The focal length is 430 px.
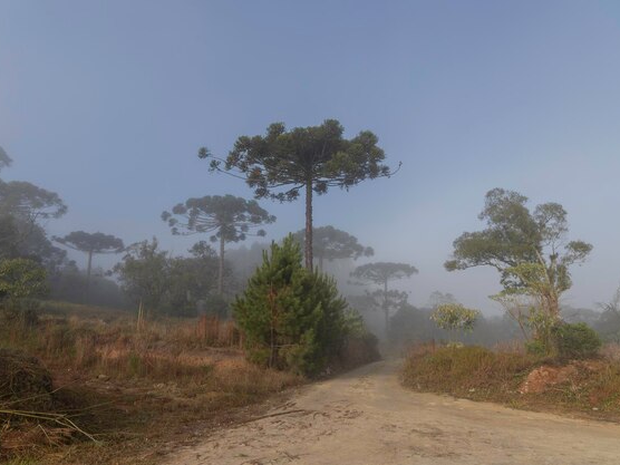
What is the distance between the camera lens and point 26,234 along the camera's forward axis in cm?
3411

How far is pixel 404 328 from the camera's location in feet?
176

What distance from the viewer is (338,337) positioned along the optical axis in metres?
17.0

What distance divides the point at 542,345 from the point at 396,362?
10.5 metres

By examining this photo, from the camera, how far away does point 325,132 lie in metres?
23.0

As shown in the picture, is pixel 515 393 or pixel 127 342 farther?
pixel 127 342

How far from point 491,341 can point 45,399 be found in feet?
200

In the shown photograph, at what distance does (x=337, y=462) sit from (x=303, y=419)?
113 inches

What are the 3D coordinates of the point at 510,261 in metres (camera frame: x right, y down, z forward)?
(13.34, 1.92, 28.75)

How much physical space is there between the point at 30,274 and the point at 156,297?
16.5 meters

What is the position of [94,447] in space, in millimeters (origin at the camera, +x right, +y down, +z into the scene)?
(-2975, 2965, 5888)

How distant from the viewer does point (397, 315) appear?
5681cm

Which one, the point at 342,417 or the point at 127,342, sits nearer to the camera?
the point at 342,417

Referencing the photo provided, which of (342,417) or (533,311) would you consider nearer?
(342,417)

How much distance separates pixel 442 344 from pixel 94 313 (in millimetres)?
21197

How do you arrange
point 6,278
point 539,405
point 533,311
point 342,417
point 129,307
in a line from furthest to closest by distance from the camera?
point 129,307
point 6,278
point 533,311
point 539,405
point 342,417

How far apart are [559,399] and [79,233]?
5744 cm

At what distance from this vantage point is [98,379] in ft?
36.2

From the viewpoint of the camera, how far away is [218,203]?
146 feet

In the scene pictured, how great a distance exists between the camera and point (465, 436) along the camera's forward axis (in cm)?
669

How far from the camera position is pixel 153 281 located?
113 ft

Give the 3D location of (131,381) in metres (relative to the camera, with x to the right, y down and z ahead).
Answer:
(-4.68, 3.90, 11.18)

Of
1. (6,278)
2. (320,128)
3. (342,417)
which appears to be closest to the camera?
(342,417)
